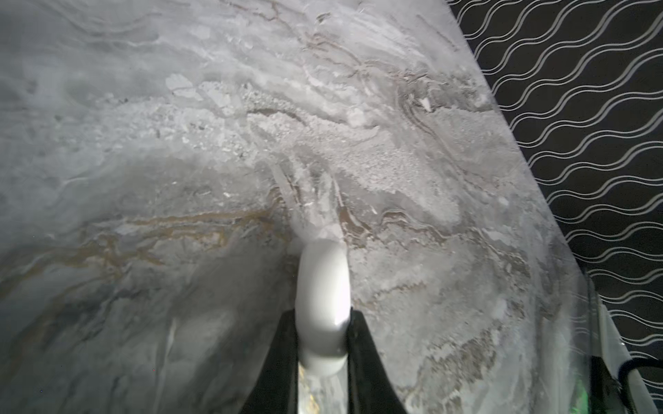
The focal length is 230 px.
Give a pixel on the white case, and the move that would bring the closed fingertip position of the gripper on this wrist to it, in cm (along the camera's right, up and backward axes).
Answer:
(323, 304), offset (0.0, 1.5, 1.4)

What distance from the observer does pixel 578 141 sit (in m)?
0.428

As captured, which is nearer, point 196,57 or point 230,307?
point 230,307

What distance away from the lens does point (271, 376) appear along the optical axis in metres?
0.065

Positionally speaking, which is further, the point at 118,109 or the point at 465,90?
the point at 465,90

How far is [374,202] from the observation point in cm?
17.4

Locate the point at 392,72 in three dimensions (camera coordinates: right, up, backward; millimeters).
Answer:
(72, 122, -250)

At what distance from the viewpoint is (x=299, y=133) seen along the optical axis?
15.3cm

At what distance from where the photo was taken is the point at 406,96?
0.832 feet

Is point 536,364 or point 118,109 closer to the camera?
point 118,109

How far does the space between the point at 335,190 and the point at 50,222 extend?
127 millimetres

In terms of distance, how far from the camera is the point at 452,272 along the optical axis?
0.675ft

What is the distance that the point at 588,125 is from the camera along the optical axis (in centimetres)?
41.4

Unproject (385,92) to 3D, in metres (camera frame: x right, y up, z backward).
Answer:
(0.059, 0.094, -0.230)

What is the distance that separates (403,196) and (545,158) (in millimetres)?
475

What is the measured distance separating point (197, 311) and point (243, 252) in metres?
0.028

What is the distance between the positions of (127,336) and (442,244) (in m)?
0.217

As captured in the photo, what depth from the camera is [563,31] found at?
0.404 meters
